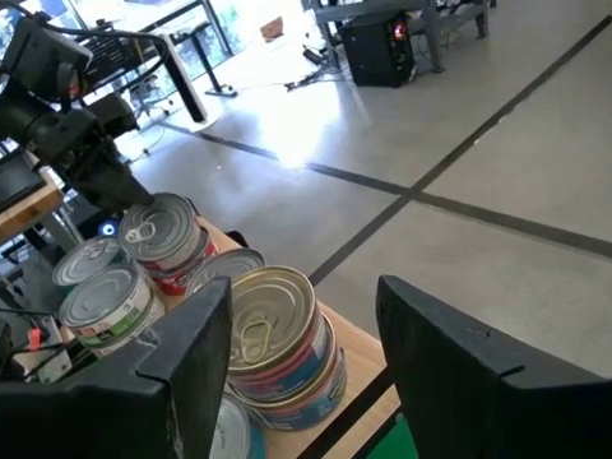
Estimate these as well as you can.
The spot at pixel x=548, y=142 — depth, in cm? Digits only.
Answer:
208
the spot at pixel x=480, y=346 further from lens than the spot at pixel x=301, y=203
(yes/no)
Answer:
No
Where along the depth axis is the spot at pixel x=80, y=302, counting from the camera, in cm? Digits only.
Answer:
40
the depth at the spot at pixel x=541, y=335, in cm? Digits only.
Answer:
135
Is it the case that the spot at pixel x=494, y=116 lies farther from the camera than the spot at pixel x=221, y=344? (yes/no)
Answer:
Yes
